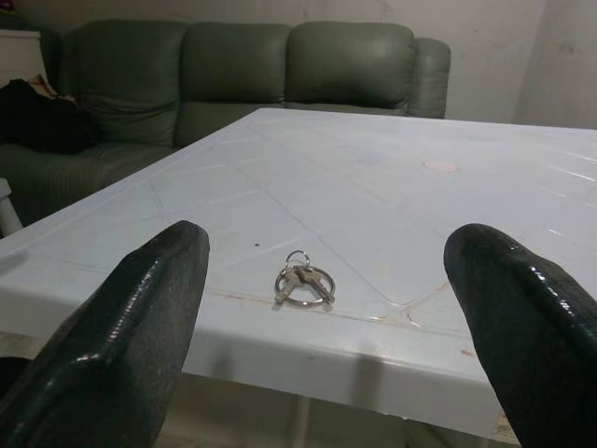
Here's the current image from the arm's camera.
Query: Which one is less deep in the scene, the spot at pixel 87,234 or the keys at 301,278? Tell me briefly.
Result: The keys at 301,278, it seems.
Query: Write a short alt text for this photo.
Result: Gripper reaching toward keys on a white table
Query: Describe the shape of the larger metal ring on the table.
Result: It is a round, open hoop.
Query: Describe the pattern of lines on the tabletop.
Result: Crisscrossing diagonal lines
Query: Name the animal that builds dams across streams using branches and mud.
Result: Beaver
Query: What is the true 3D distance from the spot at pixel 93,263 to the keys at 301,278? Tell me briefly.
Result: Roughly 14.6 centimeters.
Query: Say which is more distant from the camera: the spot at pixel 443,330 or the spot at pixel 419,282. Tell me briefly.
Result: I'd go with the spot at pixel 419,282.
